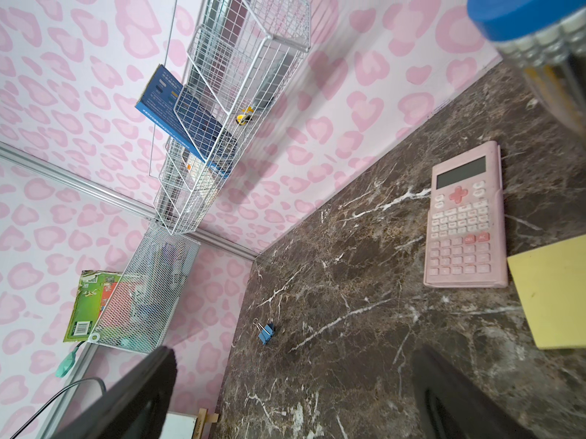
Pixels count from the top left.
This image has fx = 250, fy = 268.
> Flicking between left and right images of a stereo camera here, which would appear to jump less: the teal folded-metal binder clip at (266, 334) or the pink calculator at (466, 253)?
The teal folded-metal binder clip
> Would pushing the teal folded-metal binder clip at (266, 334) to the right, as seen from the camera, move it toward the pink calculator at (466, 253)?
Yes
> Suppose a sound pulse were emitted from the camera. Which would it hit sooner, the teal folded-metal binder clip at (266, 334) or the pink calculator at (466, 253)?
The pink calculator
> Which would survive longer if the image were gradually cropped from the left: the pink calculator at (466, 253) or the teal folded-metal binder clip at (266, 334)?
The pink calculator
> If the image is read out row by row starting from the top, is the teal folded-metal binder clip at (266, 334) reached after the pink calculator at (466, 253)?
Yes
